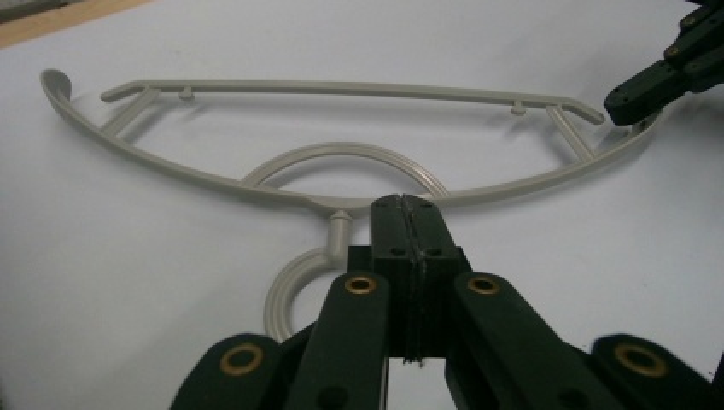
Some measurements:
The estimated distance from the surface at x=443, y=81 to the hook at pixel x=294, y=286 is 203 mm.
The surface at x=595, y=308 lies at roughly 186 mm from the camera.
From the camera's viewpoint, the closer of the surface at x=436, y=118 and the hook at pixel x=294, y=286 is the hook at pixel x=294, y=286.
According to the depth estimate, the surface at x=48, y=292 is 182 mm from the camera.
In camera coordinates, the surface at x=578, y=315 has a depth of 184 mm.
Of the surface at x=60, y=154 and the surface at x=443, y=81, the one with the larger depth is the surface at x=443, y=81.
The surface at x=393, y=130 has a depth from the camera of 260 mm.
